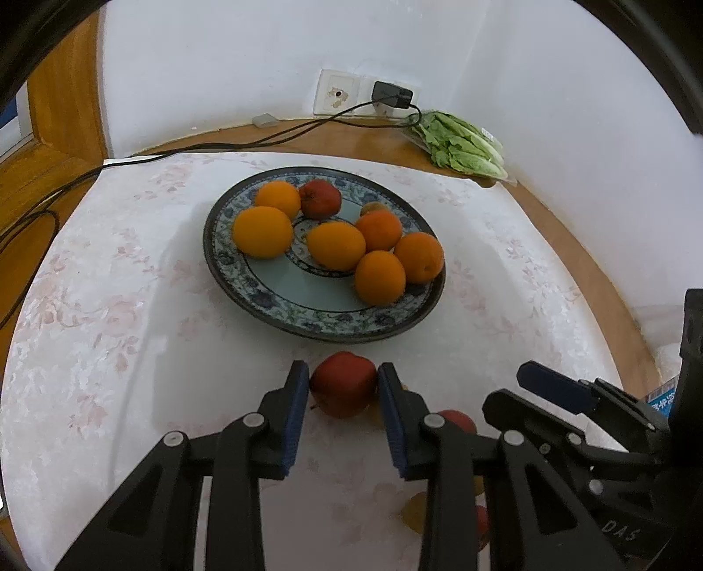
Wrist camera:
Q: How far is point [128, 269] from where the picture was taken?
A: Around 14.5 cm.
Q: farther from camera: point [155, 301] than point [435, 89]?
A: No.
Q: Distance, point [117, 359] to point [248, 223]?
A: Around 11.3 cm.
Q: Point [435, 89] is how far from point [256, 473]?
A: Around 72.1 cm.
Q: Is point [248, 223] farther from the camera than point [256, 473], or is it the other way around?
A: Point [248, 223].
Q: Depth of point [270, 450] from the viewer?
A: Around 6.8 cm.
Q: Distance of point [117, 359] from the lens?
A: Around 11.2 cm.
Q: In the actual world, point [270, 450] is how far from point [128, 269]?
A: Around 16.3 cm.
